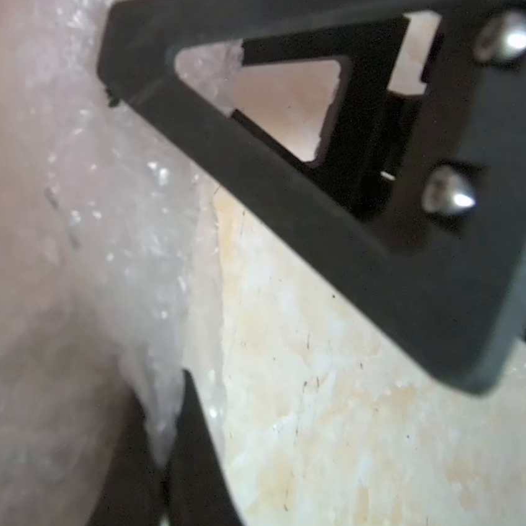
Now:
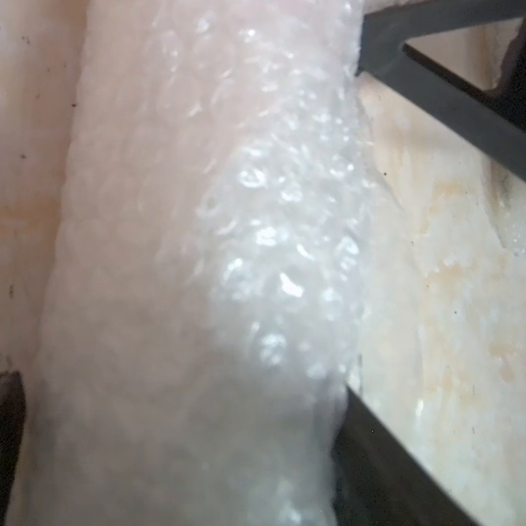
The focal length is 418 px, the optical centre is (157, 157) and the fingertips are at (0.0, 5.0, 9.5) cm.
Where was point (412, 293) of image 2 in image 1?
[359, 418]
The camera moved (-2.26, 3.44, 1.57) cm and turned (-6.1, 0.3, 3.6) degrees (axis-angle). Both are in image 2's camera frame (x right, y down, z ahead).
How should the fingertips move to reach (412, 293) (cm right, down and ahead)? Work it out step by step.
Same point in image 1: (359, 418)
Lens distortion: small, but non-square pixels can throw off triangulation
Depth by eye ≈ 23.4 cm
Right of the camera ≈ 14.4 cm
Down from the camera ≈ 7.1 cm
Offset = (right, down, depth) − fingertips = (14.4, 7.1, 23.4) − (0.0, 5.0, 9.5) = (14.4, 2.1, 13.9) cm
Between the fingers? no
